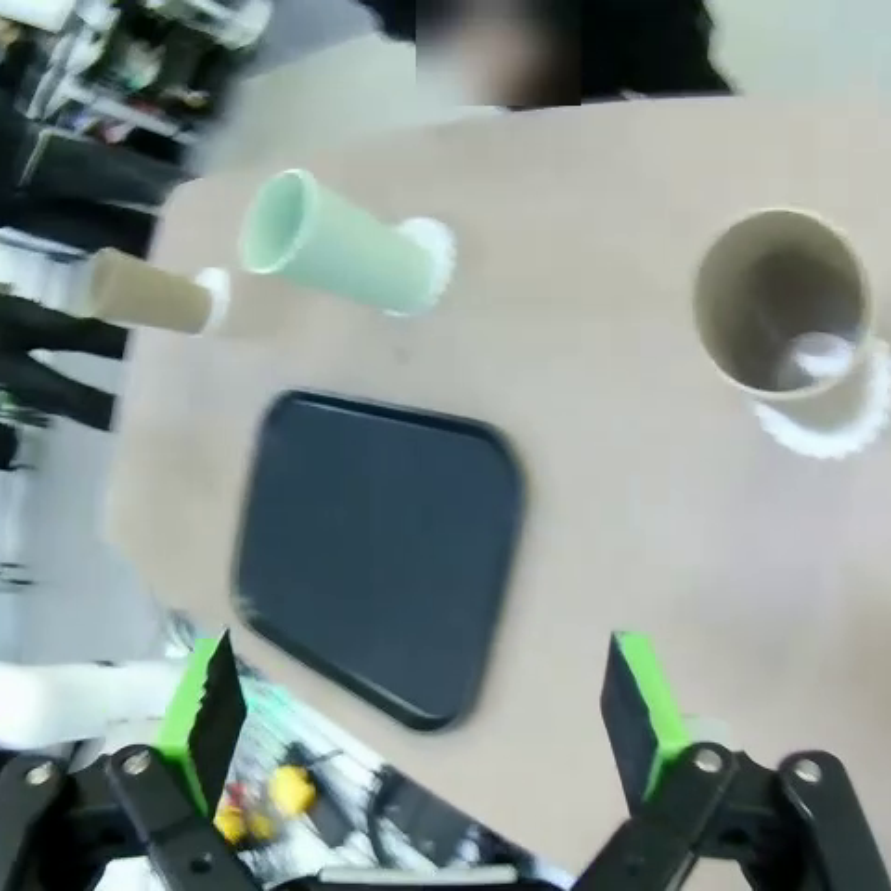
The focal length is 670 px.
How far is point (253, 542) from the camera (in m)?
0.728
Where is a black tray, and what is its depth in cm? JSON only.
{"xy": [375, 555], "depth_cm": 60.3}
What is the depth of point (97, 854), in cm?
8.9
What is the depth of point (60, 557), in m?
3.359
